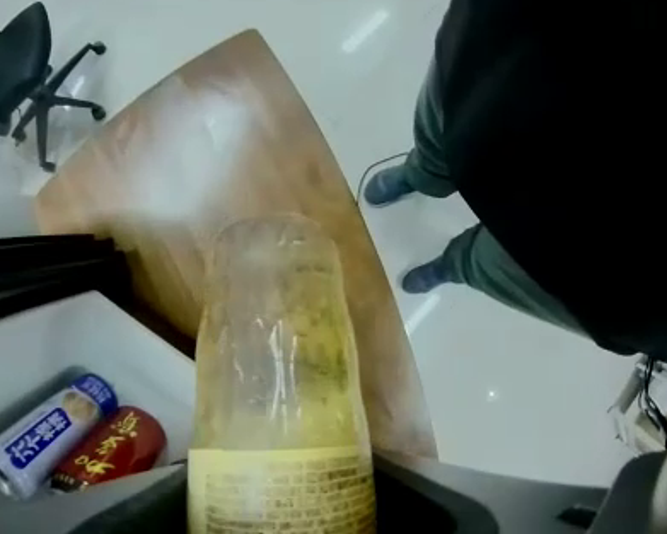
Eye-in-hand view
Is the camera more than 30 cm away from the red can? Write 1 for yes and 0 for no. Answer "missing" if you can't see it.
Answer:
0
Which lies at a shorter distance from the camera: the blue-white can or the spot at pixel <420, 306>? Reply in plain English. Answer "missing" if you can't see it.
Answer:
Looking at the blue-white can and the spot at pixel <420, 306>, the camera sits closer to the blue-white can.
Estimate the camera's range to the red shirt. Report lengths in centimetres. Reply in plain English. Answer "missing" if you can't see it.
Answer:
missing
